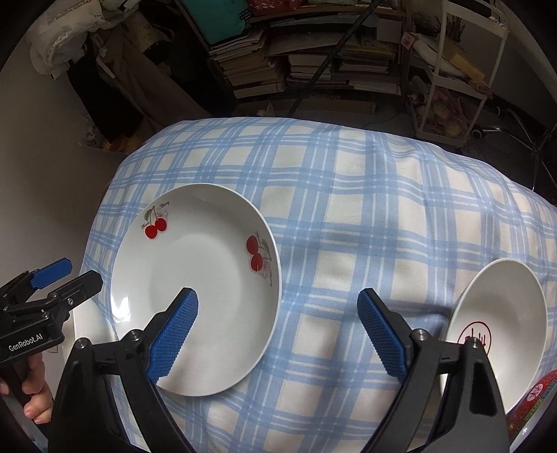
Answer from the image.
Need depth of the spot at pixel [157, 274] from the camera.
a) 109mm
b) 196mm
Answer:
b)
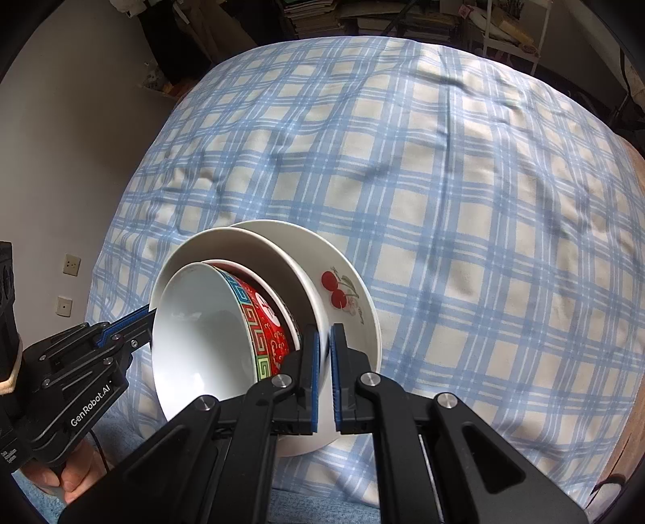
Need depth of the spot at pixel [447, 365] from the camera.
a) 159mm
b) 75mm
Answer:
a)
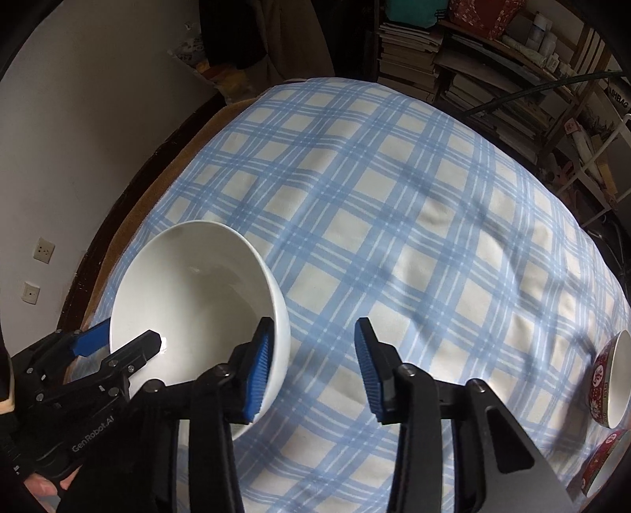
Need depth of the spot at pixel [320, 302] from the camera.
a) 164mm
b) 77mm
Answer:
a)
